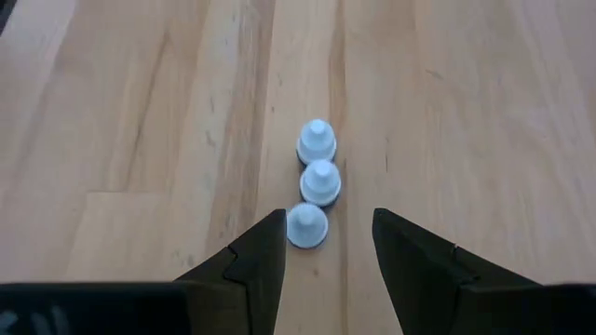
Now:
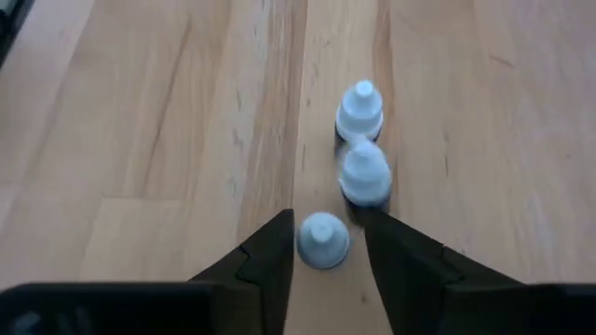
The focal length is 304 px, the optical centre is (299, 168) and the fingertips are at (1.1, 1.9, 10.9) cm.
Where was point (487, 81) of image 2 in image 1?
[422, 91]
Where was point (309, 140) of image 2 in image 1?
[273, 143]
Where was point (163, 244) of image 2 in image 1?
[145, 234]
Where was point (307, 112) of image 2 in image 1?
[272, 117]
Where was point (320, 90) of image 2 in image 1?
[283, 98]
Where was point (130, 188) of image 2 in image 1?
[114, 183]
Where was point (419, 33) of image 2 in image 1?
[369, 50]
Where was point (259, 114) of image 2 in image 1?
[229, 118]
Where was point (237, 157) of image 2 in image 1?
[210, 156]
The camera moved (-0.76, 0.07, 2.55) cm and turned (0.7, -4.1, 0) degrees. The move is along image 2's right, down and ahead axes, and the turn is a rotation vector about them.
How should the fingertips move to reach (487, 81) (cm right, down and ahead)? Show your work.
Match in image 1: (422, 91)
Lens distortion: small
With the camera's turn undone = (422, 91) rotated by (-0.7, 4.1, 0) degrees = (448, 93)
Shift in x = 448 - 487 = -39 px
Pixels from centre = 448 - 299 = 149 px
Depth = (focal length * move right - pixels from centre * move ahead) / shift = (304 * (-0.76) - 149 * 2.55) / (-39) = (-231.04 - 379.95) / (-39) = -610.99 / (-39) = 15.7 cm
Right of the camera = (x - centre x) * depth / focal length = (487 - 299) * 15.7 / 304 = 9.7 cm
Down from the camera = (y - centre y) * depth / focal length = (81 - 168) * 15.7 / 304 = -4.5 cm
From the fingertips = (right, down, depth) - fingertips = (9.7, -4.5, 15.7) - (1.1, 1.9, 10.9) = (8.6, -6.4, 4.8) cm
Is that point where the fingertips would close? no
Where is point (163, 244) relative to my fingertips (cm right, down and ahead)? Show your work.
Match in image 1: (145, 234)
Lens distortion: small
With the camera's turn undone = (145, 234) rotated by (-0.7, 4.1, 0) degrees = (171, 236)
Shift in x = 171 - 163 = 8 px, too small to triangulate
Depth: about 13.5 cm
Right of the camera = (x - centre x) * depth / focal length = (163 - 299) * 13.5 / 304 = -6.0 cm
Down from the camera = (y - centre y) * depth / focal length = (244 - 168) * 13.5 / 304 = 3.4 cm
From the fingertips = (right, down, depth) - fingertips = (-6.0, 3.4, 13.5) - (1.1, 1.9, 10.9) = (-7.1, 1.5, 2.6) cm
Is that point where the fingertips would close? no
